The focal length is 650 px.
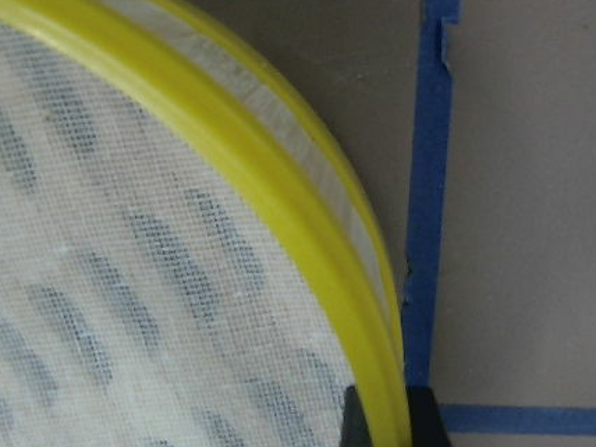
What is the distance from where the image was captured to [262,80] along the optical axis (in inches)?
5.78

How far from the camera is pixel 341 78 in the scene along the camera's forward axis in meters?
0.171

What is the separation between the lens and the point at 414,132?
174 mm

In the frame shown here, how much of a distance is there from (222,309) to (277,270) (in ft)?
0.065

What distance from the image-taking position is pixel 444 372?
197mm

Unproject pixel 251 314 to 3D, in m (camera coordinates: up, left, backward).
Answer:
(-0.022, 0.011, -0.162)

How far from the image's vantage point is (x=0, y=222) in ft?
0.534

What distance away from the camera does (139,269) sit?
164mm

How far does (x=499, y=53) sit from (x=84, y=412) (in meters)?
0.147

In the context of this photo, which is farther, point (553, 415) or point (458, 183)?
point (553, 415)

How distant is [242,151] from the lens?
0.365 ft

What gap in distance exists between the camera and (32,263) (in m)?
0.166

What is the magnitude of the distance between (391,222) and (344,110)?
0.035 meters

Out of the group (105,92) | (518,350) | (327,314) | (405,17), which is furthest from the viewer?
(518,350)

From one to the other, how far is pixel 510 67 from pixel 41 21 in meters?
0.116

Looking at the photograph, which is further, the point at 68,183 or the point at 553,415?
the point at 553,415

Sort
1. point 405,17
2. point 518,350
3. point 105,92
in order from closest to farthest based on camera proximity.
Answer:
point 105,92, point 405,17, point 518,350

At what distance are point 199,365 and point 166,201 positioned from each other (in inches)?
1.77

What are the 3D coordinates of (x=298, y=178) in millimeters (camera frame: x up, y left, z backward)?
(8, 0, -117)

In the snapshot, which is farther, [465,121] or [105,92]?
[465,121]

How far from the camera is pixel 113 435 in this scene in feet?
0.597

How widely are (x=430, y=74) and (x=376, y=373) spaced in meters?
0.084

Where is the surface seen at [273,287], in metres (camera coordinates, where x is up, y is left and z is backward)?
(-0.015, 0.006, -0.157)
